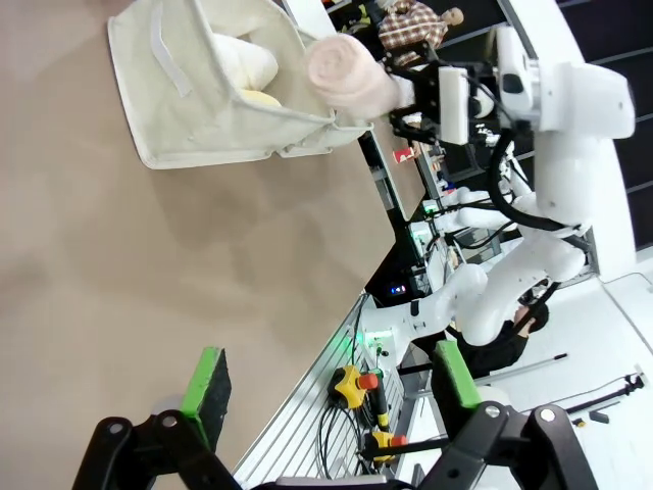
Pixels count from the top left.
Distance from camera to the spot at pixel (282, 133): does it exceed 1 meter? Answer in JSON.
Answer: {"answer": false}
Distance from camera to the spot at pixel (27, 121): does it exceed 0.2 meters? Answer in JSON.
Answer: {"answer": true}
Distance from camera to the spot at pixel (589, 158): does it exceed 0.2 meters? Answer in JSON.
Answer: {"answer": true}
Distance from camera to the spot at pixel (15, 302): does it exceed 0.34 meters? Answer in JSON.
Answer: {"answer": false}
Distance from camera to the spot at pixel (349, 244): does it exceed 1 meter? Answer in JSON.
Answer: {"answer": false}
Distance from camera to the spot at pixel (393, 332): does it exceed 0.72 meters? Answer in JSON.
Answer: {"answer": true}
